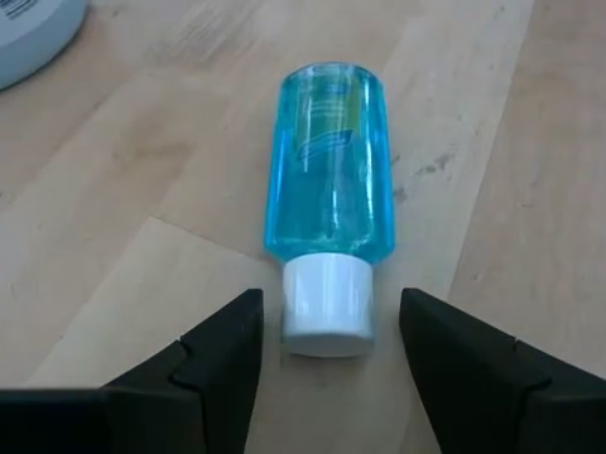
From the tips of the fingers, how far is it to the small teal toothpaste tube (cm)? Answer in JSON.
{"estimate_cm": 4}
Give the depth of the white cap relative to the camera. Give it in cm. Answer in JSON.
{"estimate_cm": 9}
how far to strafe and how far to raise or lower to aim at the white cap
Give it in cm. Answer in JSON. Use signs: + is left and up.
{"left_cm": 0, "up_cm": 1}
